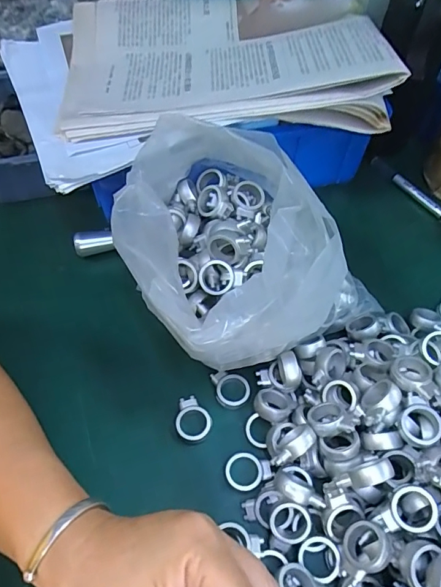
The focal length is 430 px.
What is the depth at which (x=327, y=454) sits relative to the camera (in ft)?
0.91

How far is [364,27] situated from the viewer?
1.248 ft

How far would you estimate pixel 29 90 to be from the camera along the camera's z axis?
427mm

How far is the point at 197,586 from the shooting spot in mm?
187

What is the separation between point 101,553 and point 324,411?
167 mm

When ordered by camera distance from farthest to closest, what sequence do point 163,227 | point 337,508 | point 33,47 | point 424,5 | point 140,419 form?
point 33,47, point 424,5, point 140,419, point 163,227, point 337,508

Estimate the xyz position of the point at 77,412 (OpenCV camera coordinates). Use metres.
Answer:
(-0.110, 0.092, 0.330)

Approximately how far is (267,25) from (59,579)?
1.568 ft

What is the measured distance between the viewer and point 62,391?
0.34 meters

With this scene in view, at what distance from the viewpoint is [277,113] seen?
1.152 feet

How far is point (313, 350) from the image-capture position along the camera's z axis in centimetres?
32.4

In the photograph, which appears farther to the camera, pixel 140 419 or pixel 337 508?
pixel 140 419

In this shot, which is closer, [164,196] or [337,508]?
[337,508]

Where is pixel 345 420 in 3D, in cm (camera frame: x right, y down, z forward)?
(8.1, 8.3, 27.8)

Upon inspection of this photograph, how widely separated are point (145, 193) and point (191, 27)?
226 millimetres

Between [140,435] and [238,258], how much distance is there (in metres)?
0.15

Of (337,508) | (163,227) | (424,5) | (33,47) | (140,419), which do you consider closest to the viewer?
(337,508)

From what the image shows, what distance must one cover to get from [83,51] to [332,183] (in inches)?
10.78

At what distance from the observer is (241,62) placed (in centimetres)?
39.0

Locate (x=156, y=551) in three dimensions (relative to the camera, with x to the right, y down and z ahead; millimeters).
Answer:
(-29, 118, 193)

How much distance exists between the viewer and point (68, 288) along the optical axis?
0.40 meters

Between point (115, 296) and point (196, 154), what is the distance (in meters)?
0.14

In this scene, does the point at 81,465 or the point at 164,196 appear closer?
the point at 81,465
